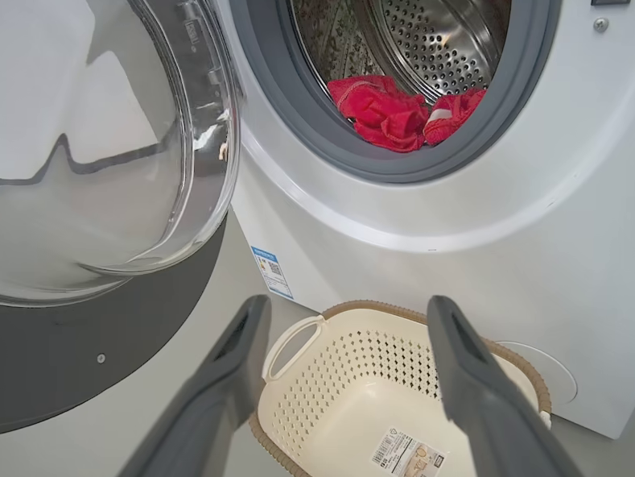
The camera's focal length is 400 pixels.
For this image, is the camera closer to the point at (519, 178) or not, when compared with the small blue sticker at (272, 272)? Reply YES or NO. YES
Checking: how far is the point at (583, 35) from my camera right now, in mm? The camera is 252 millimetres from the point at (583, 35).
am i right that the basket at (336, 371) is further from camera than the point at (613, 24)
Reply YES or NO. YES
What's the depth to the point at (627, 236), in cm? It's about 28.9 centimetres away.
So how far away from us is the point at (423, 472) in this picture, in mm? About 456 millimetres from the camera.
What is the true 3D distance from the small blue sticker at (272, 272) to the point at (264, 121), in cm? Estimated: 30.6 centimetres.
